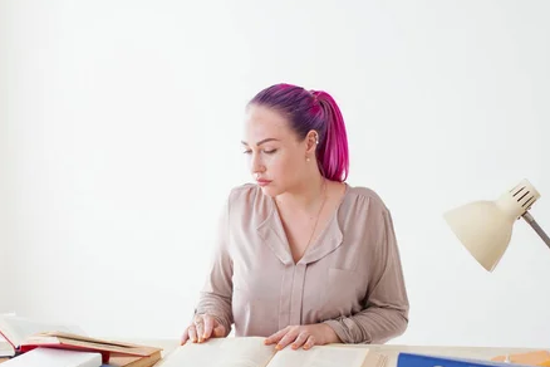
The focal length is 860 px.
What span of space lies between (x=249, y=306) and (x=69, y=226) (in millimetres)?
2146

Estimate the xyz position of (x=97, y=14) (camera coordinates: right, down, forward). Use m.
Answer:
(-0.88, -0.83, 4.30)

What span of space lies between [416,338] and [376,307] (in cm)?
181

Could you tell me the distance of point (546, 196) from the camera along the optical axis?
402 centimetres

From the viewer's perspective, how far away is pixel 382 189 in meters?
4.15

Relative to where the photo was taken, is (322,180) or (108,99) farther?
(108,99)

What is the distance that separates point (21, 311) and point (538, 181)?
8.64 feet

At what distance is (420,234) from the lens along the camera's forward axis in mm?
4129

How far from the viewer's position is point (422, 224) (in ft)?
13.5

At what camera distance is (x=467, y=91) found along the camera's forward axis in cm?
406

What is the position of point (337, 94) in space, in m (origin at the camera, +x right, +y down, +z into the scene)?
(0.30, -0.42, 4.14)

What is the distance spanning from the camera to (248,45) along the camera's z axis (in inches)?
166

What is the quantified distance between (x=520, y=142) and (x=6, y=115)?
252cm

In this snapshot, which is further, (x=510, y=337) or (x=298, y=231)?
(x=510, y=337)

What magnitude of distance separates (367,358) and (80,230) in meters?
2.72

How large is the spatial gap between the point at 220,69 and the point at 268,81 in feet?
0.79

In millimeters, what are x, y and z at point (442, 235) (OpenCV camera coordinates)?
(802, 249, 4115)

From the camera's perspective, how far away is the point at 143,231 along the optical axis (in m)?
4.34

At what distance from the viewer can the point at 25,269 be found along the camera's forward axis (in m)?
4.40

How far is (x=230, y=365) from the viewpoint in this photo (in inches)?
72.2

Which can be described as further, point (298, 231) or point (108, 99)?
point (108, 99)
